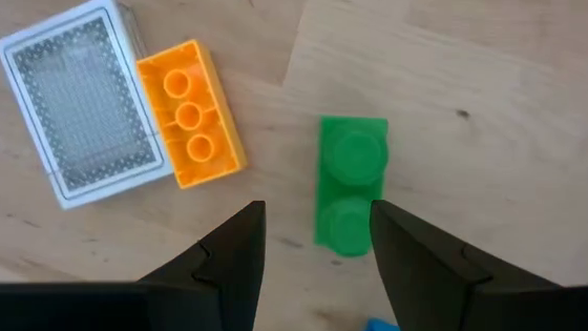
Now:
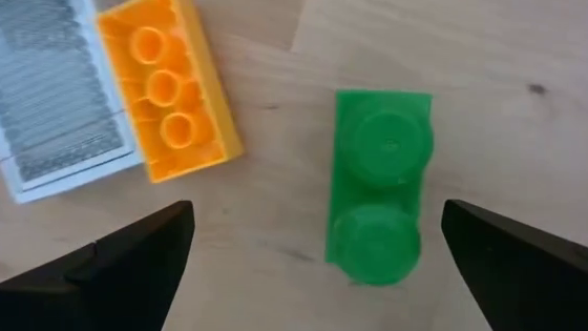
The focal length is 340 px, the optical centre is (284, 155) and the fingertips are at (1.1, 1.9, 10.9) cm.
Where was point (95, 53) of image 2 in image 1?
[131, 88]
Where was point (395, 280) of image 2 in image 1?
[365, 252]
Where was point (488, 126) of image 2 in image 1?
[429, 141]
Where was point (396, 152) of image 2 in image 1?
[363, 162]
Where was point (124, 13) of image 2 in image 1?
[158, 59]
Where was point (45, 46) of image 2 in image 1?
[90, 83]
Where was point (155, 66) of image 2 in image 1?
[183, 99]
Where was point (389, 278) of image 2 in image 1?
[362, 251]
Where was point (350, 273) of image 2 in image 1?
[335, 249]
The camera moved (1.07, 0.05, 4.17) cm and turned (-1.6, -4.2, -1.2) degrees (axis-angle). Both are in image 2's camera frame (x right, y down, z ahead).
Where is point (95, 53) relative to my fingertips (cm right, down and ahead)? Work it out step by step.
Match in image 1: (131, 88)
Lens distortion: small
With the camera's turn undone = (131, 88) rotated by (1.6, 4.2, 1.2) degrees = (161, 77)
Parallax in x = 161 − 95 = 66 px
Pixels from centre = 161 − 284 = -123 px
Depth = (focal length × move right − pixels from centre × move ahead) / parallax = (340 × 1.07 − (-123) × 4.17) / 66 = (363.8 − (-512.91)) / 66 = 876.71 / 66 = 13.3 cm
Right of the camera ≈ -7.5 cm
Down from the camera ≈ -4.1 cm
Offset = (right, down, depth) − fingertips = (-7.5, -4.1, 13.3) − (1.1, 1.9, 10.9) = (-8.6, -6.0, 2.4) cm
Between the fingers? no
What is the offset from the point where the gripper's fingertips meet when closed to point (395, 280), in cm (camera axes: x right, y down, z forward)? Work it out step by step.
Match in image 1: (365, 252)
Lens distortion: small
With the camera's turn undone = (365, 252) rotated by (1.6, 4.2, 1.2) degrees = (389, 246)
Parallax in y = 246 − 280 = -34 px
Pixels from centre = 246 − 155 = 91 px
Depth = (focal length × move down − pixels from centre × move ahead) / parallax = (340 × 0.05 − 91 × 4.17) / (-34) = (17 − 379.47) / (-34) = -362.47 / (-34) = 10.7 cm
Right of the camera = (x − centre x) × depth / focal length = (395 − 284) × 10.7 / 340 = 3.5 cm
Down from the camera = (y − centre y) × depth / focal length = (280 − 155) × 10.7 / 340 = 3.9 cm
Offset = (right, down, depth) − fingertips = (3.5, 3.9, 10.7) − (1.1, 1.9, 10.9) = (2.4, 2.0, -0.2) cm
Between the fingers? no
